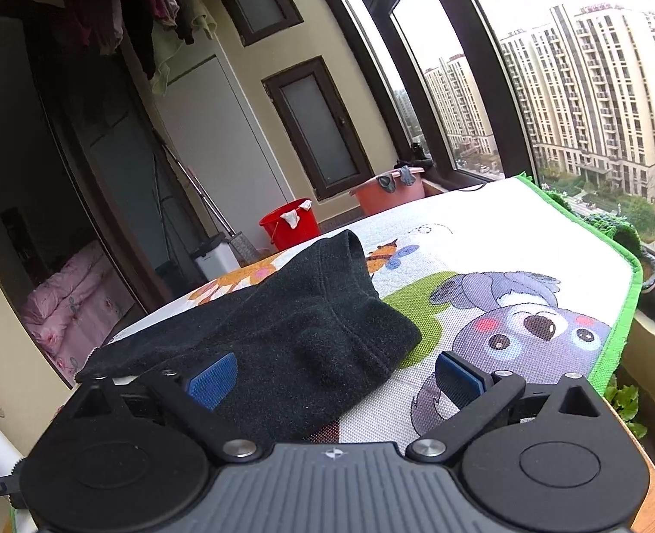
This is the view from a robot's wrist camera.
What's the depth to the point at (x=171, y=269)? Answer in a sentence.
It's 187.6 cm away.

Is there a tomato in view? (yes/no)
No

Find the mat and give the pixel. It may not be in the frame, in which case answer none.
(x=525, y=253)

